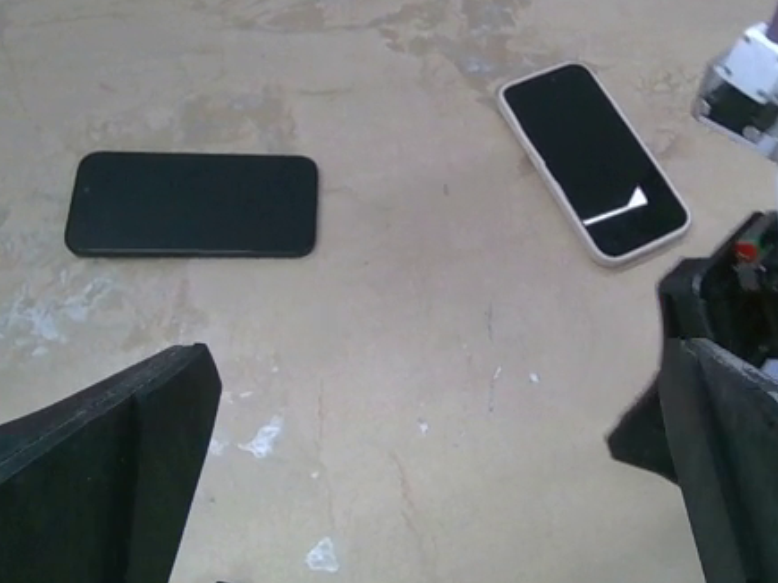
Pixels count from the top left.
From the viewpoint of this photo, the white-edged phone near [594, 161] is 51.8 centimeters away.
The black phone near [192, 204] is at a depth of 47.3 centimeters.
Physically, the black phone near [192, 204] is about 14.7 centimeters in length.
